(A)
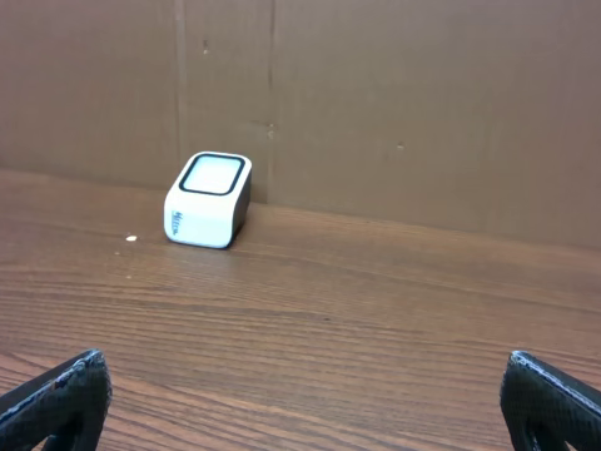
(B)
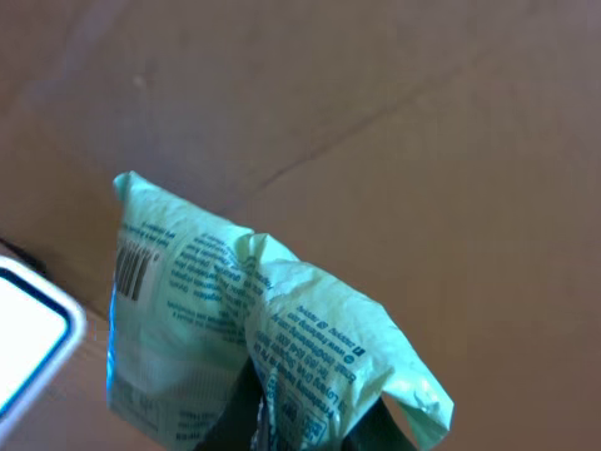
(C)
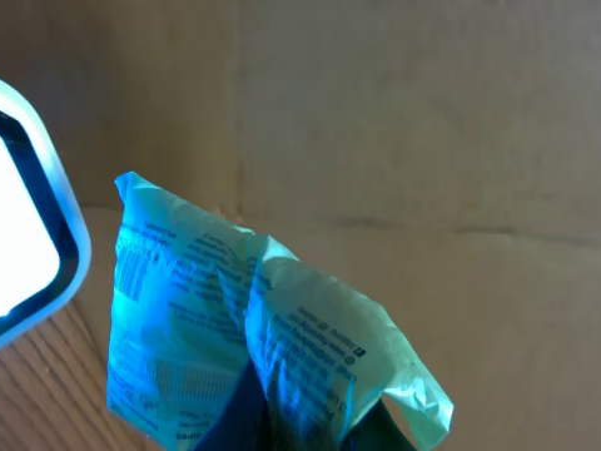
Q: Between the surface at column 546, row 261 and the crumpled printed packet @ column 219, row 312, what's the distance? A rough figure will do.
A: 158 mm.
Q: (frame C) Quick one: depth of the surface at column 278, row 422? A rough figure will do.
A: 71 mm.
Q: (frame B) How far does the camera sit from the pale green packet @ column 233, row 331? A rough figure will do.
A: 93 mm.
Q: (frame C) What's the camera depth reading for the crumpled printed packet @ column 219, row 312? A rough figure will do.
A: 94 mm.
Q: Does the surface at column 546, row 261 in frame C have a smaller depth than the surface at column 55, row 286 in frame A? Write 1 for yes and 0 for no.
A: 1
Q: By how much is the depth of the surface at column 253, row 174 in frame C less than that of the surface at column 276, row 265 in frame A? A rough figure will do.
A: 291 mm.
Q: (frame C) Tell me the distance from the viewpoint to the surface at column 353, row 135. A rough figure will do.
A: 177 mm.
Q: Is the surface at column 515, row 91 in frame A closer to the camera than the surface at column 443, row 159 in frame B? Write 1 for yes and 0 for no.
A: 0
